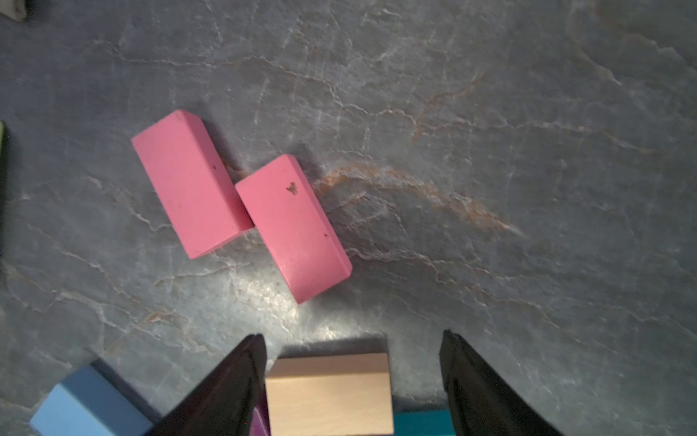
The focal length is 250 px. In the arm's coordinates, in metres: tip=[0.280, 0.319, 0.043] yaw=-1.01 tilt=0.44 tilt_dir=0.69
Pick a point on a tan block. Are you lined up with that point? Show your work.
Tan block: at (327, 396)
Spot straight below the gripper: (354, 316)
Error right in the image: about -0.011 m
Error up in the image: about -0.031 m
Image right, in the arm's axes = (cos(yaw), sin(yaw)) = (cos(-1.01), sin(-1.01)) = (0.532, -0.847)
Image up, in the arm's axes = (-sin(yaw), cos(yaw)) = (0.847, 0.532)
Move = error right * image right + error up * image up = -0.011 * (0.532, -0.847) + (-0.031) * (0.847, 0.532) = (-0.032, -0.007) m
Target = tip + move = (0.280, 0.319) + (-0.032, -0.007) = (0.248, 0.312) m
Length of the move = sqrt((-0.032)^2 + (-0.007)^2) = 0.033 m
Lined up (within 0.02 m)? 0.033 >= 0.02, so no
